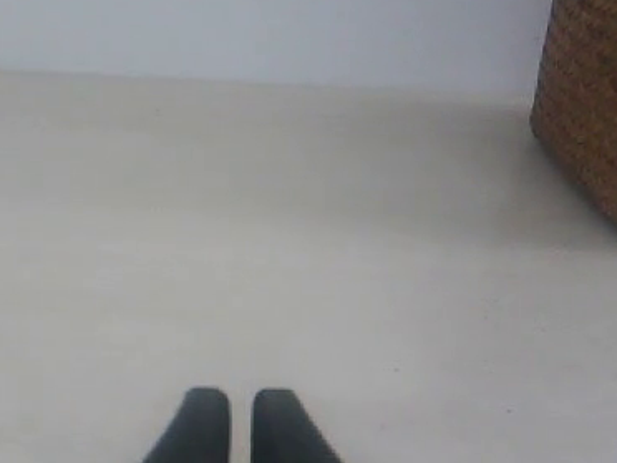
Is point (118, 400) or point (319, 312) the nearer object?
point (118, 400)

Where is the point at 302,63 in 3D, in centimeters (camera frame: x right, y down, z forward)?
(-0.5, -13.8, 67.8)

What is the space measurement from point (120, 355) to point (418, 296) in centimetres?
16.8

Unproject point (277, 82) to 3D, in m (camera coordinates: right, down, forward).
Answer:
(-0.026, -0.125, 0.689)

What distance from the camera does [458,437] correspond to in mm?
369

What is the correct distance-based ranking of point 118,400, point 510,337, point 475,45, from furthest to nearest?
point 475,45
point 510,337
point 118,400

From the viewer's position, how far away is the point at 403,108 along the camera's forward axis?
0.67 m

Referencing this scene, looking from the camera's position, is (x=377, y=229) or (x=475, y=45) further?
(x=475, y=45)

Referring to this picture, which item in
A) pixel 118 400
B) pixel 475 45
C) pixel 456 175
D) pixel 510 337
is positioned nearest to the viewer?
pixel 118 400

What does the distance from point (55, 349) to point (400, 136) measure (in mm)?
329

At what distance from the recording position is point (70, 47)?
2.179 ft

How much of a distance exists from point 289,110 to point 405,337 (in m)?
0.28

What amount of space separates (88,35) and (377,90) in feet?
0.80

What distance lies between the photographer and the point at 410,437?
0.37m

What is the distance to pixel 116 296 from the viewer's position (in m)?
0.44

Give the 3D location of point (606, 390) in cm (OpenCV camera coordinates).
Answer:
(14.3, 7.7, 40.4)

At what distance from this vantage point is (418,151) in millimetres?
608

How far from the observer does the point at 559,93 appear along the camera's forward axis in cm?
54.6

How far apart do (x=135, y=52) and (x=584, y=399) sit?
44.5 centimetres

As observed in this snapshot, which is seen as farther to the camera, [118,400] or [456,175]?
[456,175]

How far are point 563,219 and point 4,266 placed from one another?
0.35m

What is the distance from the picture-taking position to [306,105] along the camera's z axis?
668 mm

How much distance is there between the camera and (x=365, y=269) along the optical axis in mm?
476
